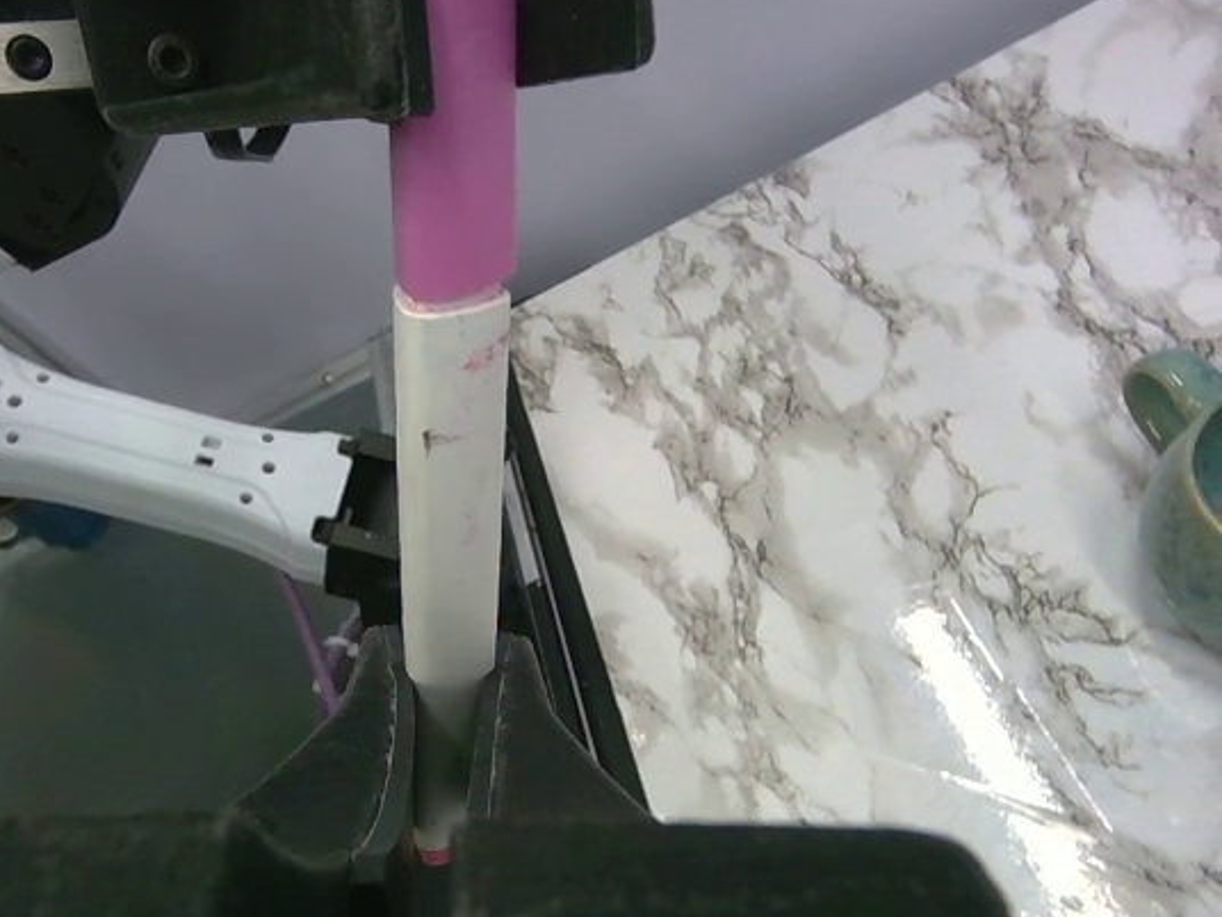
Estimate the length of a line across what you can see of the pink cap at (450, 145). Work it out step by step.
Real span ≈ 1.2 cm
Edges: (390, 145), (516, 145)
Span in pixels = 516 - 390 = 126 px
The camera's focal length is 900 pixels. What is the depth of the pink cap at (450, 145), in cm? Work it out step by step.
Depth = focal length * real span / span in pixels = 900 * 1.2 / 126 = 8.6 cm
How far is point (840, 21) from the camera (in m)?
0.585
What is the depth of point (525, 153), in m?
0.625
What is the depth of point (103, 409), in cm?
42.0
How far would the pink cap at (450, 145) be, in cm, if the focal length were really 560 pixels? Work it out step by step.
Depth = focal length * real span / span in pixels = 560 * 1.2 / 126 = 5.3 cm
